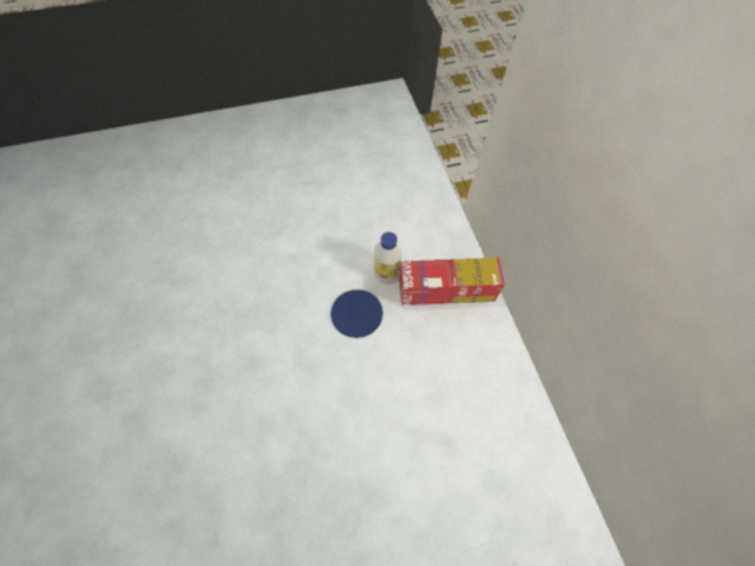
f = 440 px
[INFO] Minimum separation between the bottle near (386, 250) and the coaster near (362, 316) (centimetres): 3.4
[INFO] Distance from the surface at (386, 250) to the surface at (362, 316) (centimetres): 13.4
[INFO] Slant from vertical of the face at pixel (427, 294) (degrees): 0
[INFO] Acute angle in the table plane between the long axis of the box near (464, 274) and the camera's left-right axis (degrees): 3
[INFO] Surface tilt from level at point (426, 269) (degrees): 0
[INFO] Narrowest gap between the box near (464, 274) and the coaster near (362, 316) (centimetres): 3.5
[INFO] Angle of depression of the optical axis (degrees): 62
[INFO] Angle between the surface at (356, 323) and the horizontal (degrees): 0
